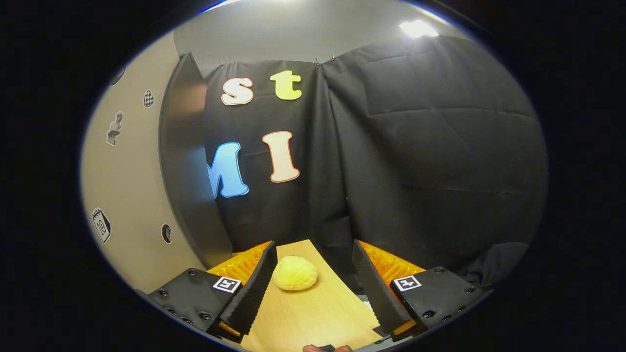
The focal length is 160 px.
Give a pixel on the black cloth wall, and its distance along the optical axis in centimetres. x=430, y=160, 48.2 cm
